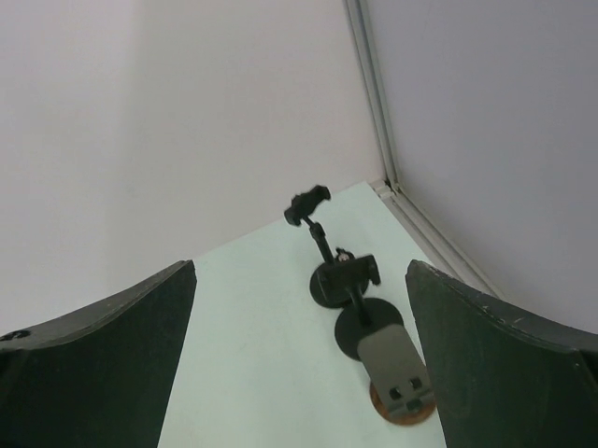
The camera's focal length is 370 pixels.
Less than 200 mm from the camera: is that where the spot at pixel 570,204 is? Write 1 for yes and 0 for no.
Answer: 0
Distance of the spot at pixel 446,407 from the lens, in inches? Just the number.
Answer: 4.3
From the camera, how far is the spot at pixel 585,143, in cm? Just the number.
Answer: 33.2
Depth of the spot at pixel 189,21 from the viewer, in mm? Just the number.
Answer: 605
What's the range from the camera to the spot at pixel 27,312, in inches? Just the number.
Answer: 34.1
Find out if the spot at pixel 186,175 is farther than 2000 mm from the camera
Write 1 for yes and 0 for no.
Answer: 0
